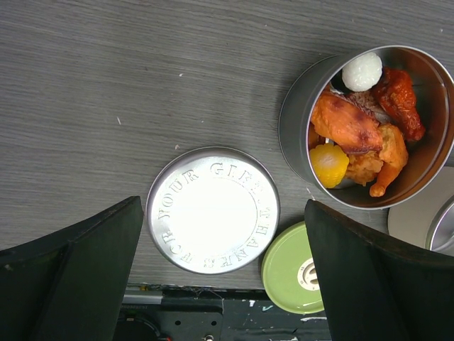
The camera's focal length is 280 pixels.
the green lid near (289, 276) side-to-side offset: 7.0 centimeters to the right
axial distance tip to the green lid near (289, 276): 2.3 centimeters
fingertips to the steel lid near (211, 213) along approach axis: 5.8 centimeters
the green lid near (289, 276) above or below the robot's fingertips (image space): below
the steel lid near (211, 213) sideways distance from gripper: 1.3 centimeters to the left
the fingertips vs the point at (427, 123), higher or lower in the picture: lower
